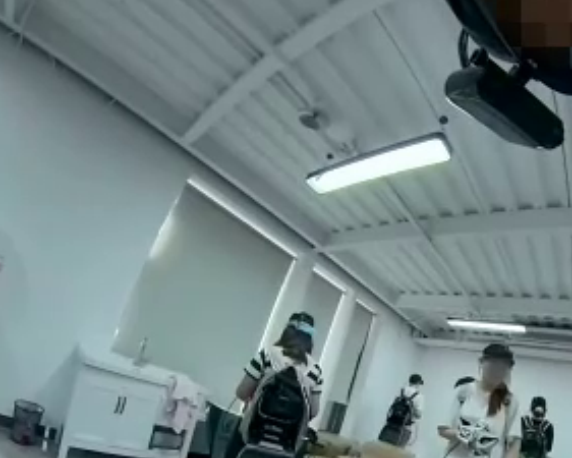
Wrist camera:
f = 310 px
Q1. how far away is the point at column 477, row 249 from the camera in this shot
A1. 2.71 meters

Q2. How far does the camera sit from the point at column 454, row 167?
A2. 2.10 meters

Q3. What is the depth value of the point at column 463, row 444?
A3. 1.07 meters

